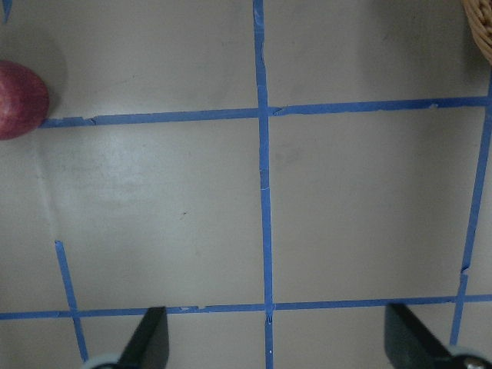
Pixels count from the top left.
[request] How far is the basket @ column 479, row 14 from the end effector fingertips, in inches? Leave out the unit.
[reply] 11.1
[request] How far is the maroon apple from the end effector fingertips, in inches? Leave out the unit.
[reply] 12.0
